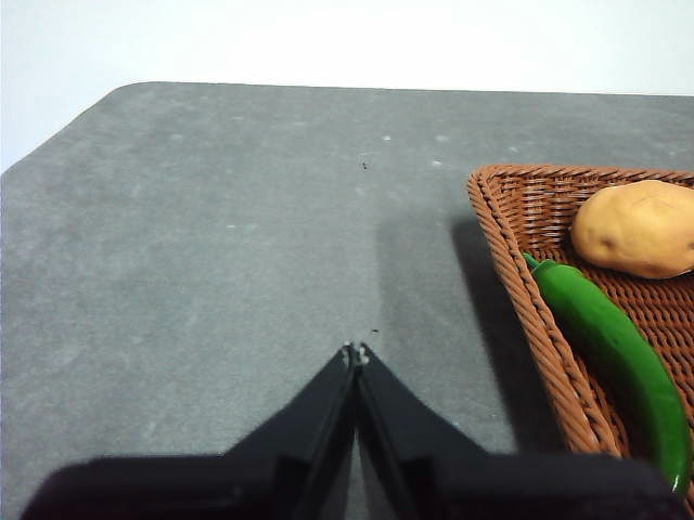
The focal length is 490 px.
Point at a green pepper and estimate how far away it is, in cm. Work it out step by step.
Pixel: (611, 343)
Edges: (600, 376), (648, 344)
Size in the image = sqrt((648 - 600)**2 + (376 - 344)**2) = 58 px
Real size ~ 2.8 cm
Distance = focal length * real size / size in the image = 490 * 2.8 / 58 = 23.7 cm
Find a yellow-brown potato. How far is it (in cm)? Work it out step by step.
Pixel: (632, 228)
Edges: (632, 183), (632, 273)
Size in the image = 273 - 183 = 90 px
Real size ~ 5.9 cm
Distance = focal length * real size / size in the image = 490 * 5.9 / 90 = 32.1 cm
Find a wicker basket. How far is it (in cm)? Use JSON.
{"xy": [526, 205], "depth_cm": 36.7}
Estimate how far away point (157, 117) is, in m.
0.595
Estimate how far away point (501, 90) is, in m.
0.738
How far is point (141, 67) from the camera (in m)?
0.689
